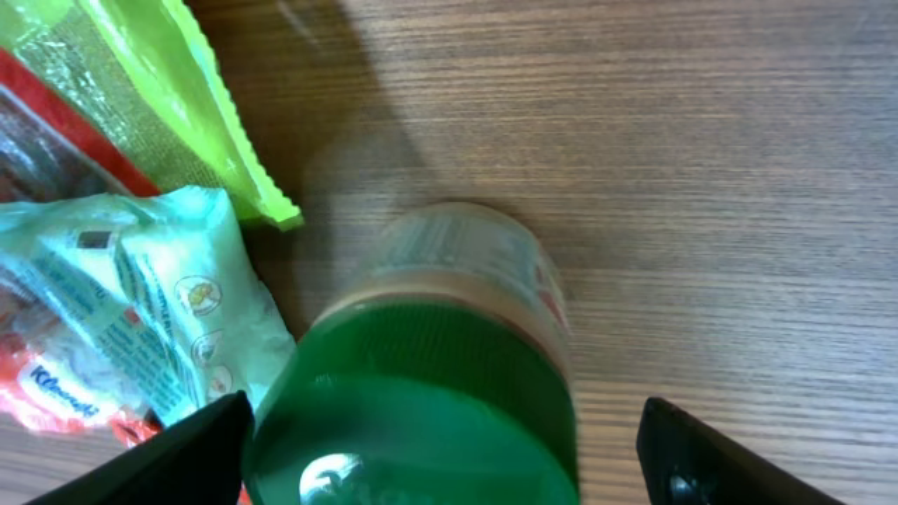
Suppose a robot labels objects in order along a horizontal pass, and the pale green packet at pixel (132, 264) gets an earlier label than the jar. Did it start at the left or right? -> Left
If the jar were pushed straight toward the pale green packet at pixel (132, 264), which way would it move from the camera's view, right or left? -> Left
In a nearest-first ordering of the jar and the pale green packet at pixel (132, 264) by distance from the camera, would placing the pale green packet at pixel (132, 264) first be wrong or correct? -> Wrong
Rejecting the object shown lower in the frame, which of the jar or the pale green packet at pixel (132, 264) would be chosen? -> The pale green packet
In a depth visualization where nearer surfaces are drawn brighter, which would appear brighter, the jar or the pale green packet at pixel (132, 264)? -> The jar
